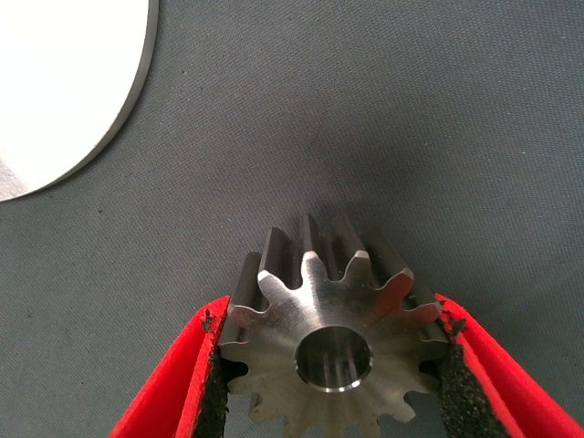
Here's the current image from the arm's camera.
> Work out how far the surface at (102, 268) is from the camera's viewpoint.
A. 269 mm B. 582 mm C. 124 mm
C
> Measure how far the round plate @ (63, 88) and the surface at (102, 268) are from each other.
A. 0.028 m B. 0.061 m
B
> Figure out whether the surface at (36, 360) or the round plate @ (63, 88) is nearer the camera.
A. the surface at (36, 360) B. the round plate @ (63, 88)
B
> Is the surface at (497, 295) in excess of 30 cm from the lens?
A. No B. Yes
A
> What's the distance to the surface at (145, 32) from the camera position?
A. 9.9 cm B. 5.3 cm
A
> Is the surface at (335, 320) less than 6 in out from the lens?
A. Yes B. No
A
